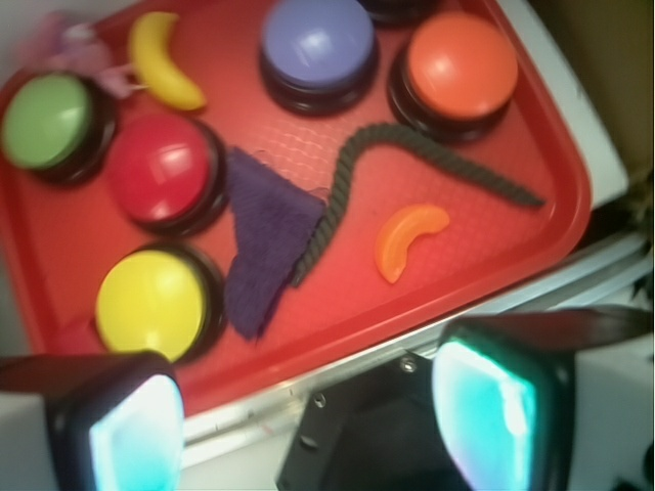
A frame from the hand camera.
1. Say how far the surface at (173, 123) is from the surface at (446, 310).
approx. 8.5 inches
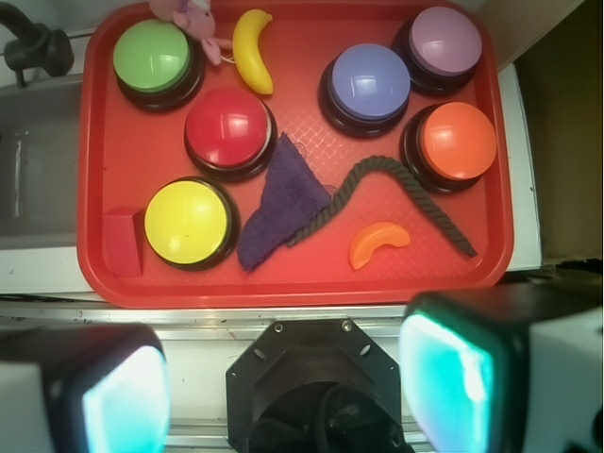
2. Say how far the surface at (272, 248) is from the surface at (78, 71).
approx. 10.8 inches
